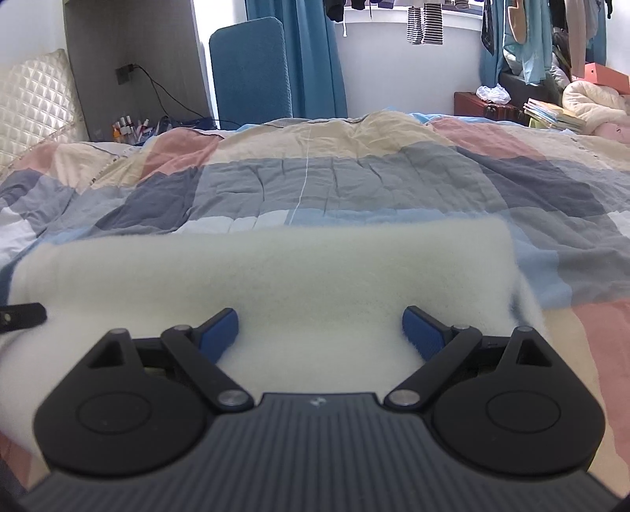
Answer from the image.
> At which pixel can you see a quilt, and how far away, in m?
335,185, 0.389 meters
